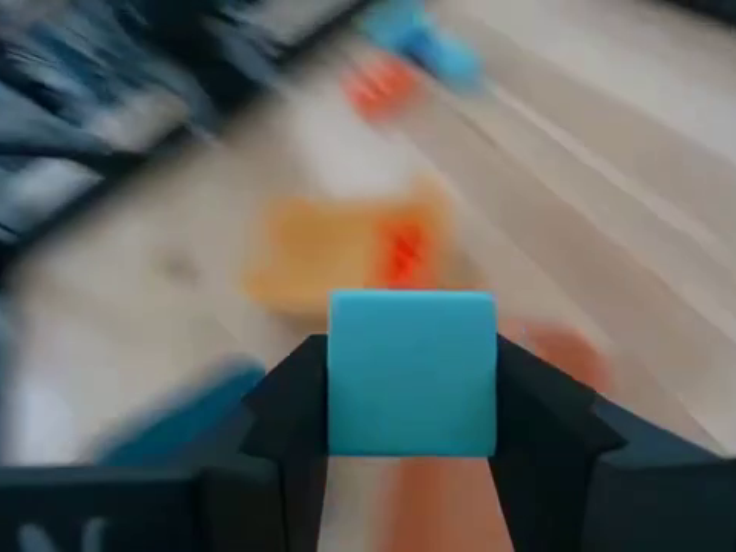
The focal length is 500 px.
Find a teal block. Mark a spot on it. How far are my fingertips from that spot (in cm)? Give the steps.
Where the fingertips would meet: at (409, 355), depth ≈ 10.9 cm
Teal block: at (413, 338), depth ≈ 8.9 cm
Ahead = object depth − fingertip depth = 8.9 − 10.9 = -2.0 cm
Right of the fingertips ≈ -0.1 cm
Down from the fingertips ≈ -0.7 cm
Straight-line distance = √(ahead² + right² + down²) = √((-2.0)² + (-0.1)² + (-0.7)²) = 2.1 cm
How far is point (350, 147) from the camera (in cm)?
49.3
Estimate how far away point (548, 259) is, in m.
0.340
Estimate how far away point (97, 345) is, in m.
0.481
